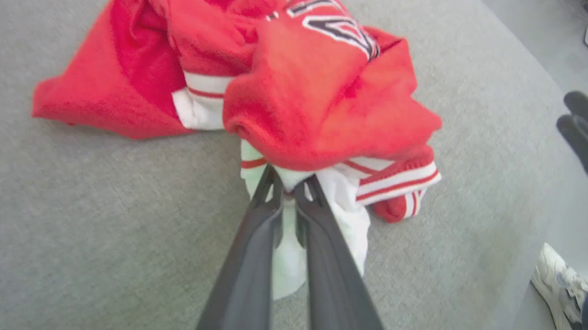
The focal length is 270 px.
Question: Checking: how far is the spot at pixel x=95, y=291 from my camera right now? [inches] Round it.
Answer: 5

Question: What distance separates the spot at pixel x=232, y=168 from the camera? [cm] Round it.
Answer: 17

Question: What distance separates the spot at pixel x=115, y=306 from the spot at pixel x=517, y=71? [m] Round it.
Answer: 0.48

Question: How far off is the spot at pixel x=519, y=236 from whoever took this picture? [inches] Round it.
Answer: 9

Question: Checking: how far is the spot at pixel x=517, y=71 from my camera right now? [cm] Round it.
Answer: 35

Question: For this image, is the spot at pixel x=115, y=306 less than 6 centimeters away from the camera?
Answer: No

